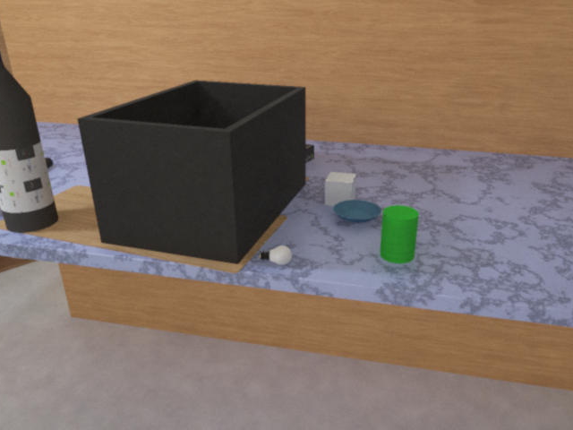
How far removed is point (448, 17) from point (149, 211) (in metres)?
0.911

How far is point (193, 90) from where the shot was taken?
109.6 centimetres

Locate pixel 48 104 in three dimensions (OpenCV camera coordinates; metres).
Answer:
(-0.771, -0.359, 1.654)

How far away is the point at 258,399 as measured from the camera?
1599mm

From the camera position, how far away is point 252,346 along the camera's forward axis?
1.841 metres

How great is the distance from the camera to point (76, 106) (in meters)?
1.630

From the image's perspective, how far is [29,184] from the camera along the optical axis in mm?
901

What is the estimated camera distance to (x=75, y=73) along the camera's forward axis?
158.3 cm

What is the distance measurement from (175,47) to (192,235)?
85.0cm

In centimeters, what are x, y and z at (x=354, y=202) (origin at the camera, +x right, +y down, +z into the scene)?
(14.0, -2.6, 100.1)

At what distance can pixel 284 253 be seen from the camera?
791 millimetres

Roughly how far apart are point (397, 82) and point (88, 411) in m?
1.366

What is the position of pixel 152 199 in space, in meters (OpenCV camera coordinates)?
(-0.216, -0.025, 0.812)

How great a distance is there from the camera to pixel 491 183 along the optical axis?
1.131 metres

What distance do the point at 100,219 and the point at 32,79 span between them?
1012 millimetres

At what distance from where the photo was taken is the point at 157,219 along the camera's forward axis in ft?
2.711

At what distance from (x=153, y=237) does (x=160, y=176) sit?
11.6 centimetres
